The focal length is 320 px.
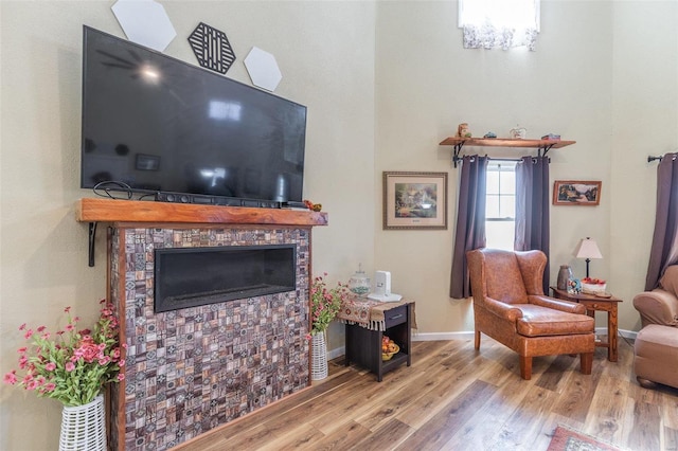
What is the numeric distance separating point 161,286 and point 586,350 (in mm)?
3269

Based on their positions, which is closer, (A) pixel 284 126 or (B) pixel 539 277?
(A) pixel 284 126

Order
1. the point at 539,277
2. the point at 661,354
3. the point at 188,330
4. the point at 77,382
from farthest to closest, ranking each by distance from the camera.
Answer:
1. the point at 539,277
2. the point at 661,354
3. the point at 188,330
4. the point at 77,382

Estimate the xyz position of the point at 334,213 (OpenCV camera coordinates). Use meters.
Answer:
(-0.05, -0.12, 3.06)

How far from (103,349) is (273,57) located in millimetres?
2316

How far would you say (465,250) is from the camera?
345 centimetres

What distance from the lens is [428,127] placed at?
3.50 metres

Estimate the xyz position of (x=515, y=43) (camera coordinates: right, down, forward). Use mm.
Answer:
(1986, -2045, 3588)

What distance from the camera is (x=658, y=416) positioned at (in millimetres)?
2123

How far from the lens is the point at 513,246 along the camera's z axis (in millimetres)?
3742

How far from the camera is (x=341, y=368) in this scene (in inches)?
111

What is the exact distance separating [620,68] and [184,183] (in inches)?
186

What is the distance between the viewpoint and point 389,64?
3434mm

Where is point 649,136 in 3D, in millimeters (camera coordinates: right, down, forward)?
(3447, -992, 3533)

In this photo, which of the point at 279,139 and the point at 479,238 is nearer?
the point at 279,139

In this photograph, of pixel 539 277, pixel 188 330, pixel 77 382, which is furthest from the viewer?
pixel 539 277

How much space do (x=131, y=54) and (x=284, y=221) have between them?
1268 mm

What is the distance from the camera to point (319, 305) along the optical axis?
104 inches

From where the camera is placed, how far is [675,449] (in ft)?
5.94

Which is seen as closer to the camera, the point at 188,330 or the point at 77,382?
the point at 77,382

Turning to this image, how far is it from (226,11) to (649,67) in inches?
175

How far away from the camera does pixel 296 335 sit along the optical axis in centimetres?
241

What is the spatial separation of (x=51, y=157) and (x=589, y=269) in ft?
16.1
